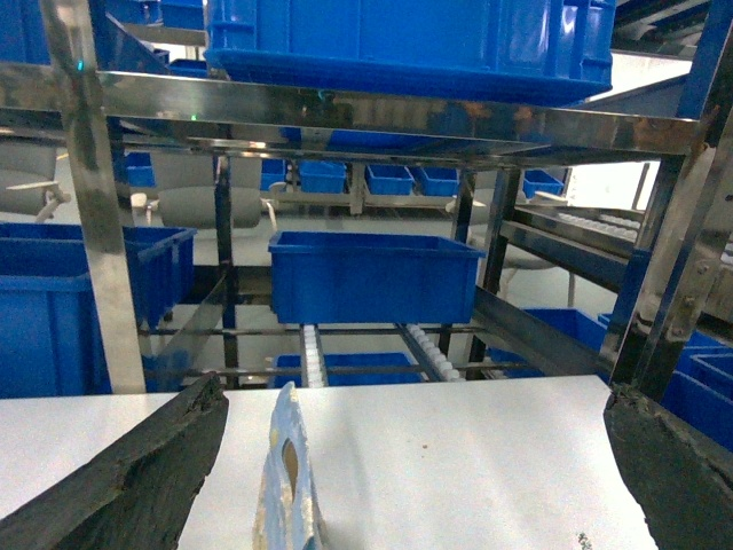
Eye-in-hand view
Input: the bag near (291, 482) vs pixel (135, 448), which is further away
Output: The bag near (291, 482)
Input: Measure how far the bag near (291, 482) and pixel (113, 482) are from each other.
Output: 23.1 centimeters
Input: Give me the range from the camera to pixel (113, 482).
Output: 6.6 centimeters
